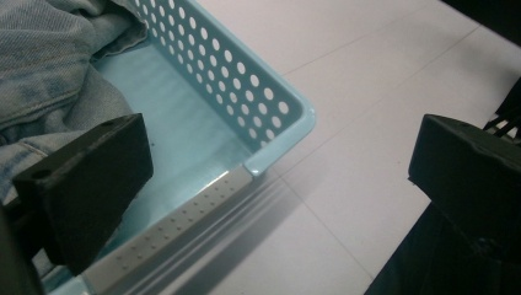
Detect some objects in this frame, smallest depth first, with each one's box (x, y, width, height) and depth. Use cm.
1. blue denim jeans: [0, 0, 146, 204], 14.9 cm
2. light blue plastic basket: [53, 0, 262, 294], 25.0 cm

